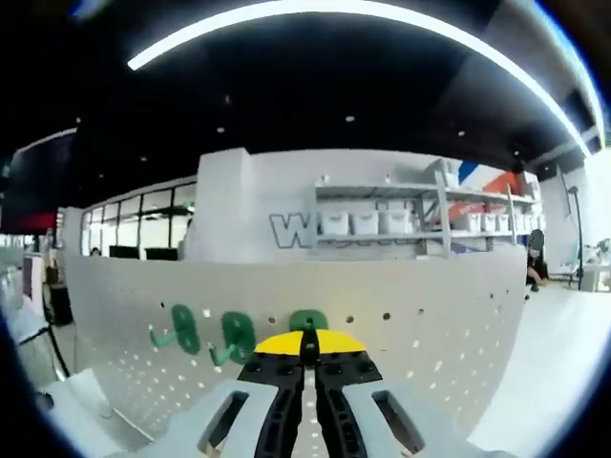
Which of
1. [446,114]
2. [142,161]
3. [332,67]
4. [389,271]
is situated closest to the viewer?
[389,271]

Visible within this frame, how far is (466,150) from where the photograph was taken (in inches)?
88.36

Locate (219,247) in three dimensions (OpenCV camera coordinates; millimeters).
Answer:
(-1173, 141, 2452)

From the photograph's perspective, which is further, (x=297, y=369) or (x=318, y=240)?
(x=318, y=240)

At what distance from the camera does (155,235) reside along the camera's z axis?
3244 mm

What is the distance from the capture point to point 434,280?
0.121m

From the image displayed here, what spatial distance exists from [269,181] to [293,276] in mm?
2753

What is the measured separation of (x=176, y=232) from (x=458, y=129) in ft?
16.033

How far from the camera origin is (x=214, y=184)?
2.522m

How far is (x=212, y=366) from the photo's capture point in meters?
0.128

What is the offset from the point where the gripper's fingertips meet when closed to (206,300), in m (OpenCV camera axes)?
(-0.087, -0.008, 0.003)

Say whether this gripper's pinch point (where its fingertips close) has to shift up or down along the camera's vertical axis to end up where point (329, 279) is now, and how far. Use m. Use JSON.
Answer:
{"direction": "up", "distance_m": 0.028}

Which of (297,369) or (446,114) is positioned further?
(446,114)

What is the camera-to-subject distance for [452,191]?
1.991 meters

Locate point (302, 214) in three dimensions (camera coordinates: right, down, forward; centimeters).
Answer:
(-9.5, -29.6, 264.8)

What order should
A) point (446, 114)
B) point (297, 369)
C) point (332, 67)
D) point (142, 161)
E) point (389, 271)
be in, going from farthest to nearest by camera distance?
point (142, 161), point (446, 114), point (332, 67), point (389, 271), point (297, 369)

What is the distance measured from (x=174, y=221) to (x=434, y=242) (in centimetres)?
439.2

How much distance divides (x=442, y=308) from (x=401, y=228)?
2.038 m

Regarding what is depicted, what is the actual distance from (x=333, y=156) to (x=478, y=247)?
2.700m

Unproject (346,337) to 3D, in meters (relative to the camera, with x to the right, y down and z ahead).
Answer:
(0.020, 0.054, 0.098)

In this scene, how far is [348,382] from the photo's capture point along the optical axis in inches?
2.29

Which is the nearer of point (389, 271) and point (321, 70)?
point (389, 271)

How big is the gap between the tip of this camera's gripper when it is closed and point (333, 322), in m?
0.006

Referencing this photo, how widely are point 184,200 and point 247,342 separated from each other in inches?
155.43

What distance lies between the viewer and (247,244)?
8.587 ft

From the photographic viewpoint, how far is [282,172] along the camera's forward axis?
270.5 centimetres

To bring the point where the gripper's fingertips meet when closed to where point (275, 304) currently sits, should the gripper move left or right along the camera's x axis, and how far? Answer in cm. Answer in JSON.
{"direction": "left", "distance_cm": 3.4}
